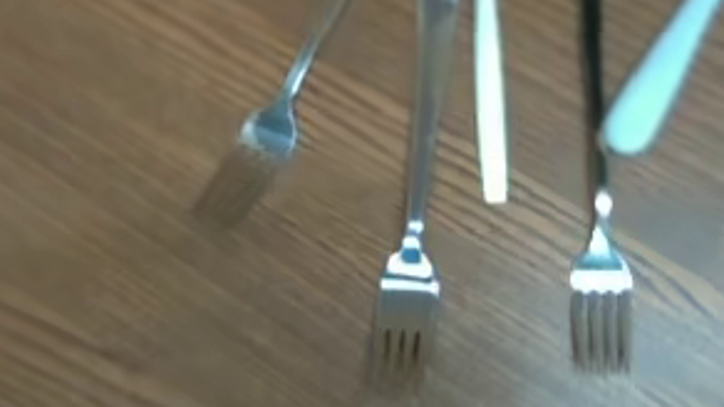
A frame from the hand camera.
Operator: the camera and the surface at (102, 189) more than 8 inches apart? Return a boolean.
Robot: True
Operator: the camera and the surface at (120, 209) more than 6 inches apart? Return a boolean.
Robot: True
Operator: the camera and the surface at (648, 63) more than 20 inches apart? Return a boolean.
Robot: False
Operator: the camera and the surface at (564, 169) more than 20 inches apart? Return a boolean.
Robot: False
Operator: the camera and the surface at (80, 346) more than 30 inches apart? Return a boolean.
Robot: False
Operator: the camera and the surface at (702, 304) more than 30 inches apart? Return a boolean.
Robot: False
